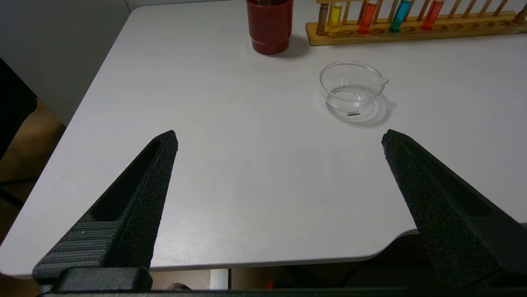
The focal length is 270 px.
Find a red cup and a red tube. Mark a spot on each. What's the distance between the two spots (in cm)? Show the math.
Red cup: pixel (269, 17), depth ≈ 43.0 cm
Red tube: pixel (434, 13), depth ≈ 46.7 cm
Offset across the image ≈ 29.5 cm
Depth offset = 46.7 − 43.0 = 3.7 cm
Straight-line distance = √(offset across the image² + depth offset²) = √(29.5² + 3.7²) = 29.7 cm
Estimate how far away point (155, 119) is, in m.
0.40
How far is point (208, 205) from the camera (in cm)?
30.5
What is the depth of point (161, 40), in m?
0.54
